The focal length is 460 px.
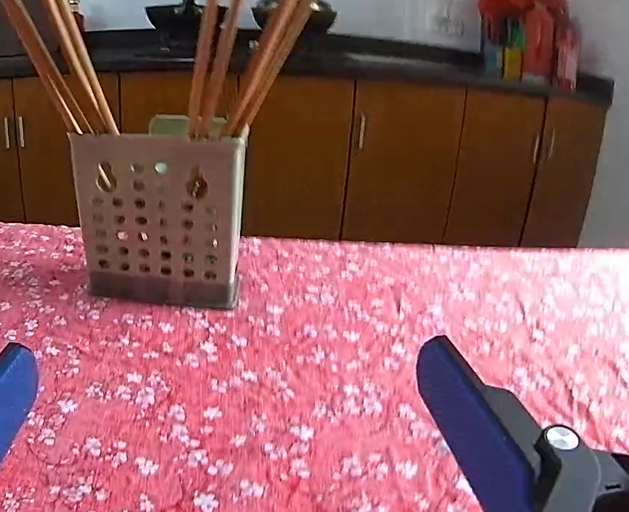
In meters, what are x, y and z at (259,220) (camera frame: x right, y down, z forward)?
(-0.184, -0.121, 1.532)

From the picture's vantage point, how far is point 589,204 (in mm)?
1763

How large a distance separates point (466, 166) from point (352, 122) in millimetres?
467

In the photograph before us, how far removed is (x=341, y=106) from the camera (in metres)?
1.40

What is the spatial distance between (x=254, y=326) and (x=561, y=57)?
184.2 cm

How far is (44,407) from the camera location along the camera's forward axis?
23.4cm

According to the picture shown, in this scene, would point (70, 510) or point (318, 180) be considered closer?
point (70, 510)

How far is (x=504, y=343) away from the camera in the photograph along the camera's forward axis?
361 mm

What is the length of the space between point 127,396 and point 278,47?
0.24 m

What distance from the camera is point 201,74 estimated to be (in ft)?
0.86

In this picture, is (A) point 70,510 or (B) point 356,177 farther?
(B) point 356,177

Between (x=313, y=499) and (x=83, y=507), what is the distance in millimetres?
117

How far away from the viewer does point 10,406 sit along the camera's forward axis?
84 mm

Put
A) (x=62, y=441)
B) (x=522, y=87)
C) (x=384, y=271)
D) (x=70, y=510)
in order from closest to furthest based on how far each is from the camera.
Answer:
(x=70, y=510)
(x=62, y=441)
(x=384, y=271)
(x=522, y=87)

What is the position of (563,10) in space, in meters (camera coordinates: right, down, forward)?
(1.186, -1.039, 1.628)

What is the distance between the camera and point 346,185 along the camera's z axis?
152.9 centimetres

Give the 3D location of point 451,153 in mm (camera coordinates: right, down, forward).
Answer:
(493, -348, 1544)

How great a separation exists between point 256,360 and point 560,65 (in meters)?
1.87

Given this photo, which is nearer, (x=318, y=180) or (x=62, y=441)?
(x=62, y=441)

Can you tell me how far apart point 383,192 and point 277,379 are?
4.355 ft

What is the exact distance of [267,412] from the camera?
0.27 meters

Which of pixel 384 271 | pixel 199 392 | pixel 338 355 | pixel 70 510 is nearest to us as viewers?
pixel 70 510

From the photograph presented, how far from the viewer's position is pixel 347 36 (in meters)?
1.81
